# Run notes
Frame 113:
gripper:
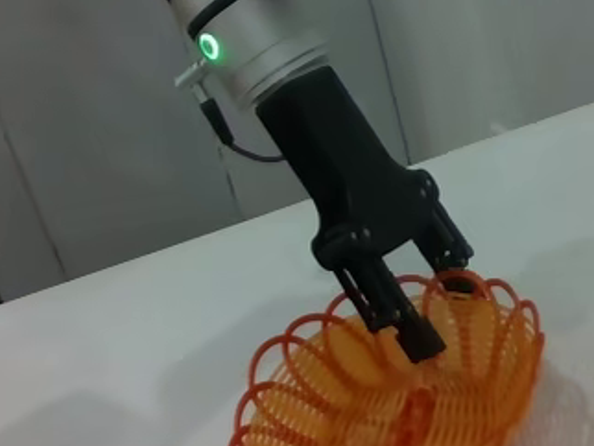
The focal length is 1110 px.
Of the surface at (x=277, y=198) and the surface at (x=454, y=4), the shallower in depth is the surface at (x=454, y=4).
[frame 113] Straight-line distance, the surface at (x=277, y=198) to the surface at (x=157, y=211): 0.24 metres.
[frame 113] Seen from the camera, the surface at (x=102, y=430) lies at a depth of 0.62 metres.
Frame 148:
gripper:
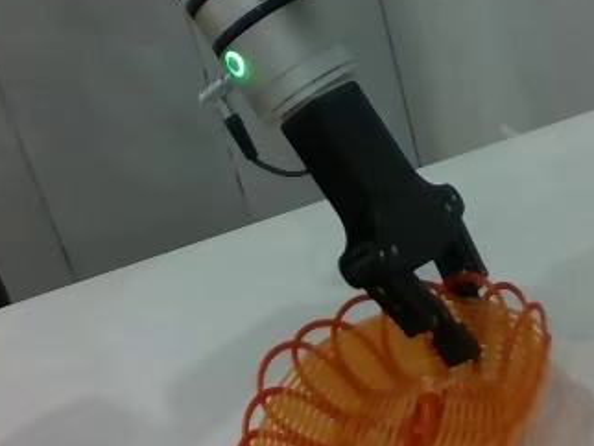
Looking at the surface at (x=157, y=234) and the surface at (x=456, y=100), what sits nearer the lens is the surface at (x=456, y=100).
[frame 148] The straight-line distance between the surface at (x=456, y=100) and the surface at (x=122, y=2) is 0.66 metres.
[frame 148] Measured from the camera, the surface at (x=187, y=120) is 2.17 metres away.
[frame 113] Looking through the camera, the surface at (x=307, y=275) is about 0.73 metres away.
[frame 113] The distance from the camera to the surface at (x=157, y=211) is 2.24 metres.
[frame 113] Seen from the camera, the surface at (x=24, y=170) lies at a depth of 2.17 metres.
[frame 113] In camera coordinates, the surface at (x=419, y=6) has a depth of 1.78 metres.
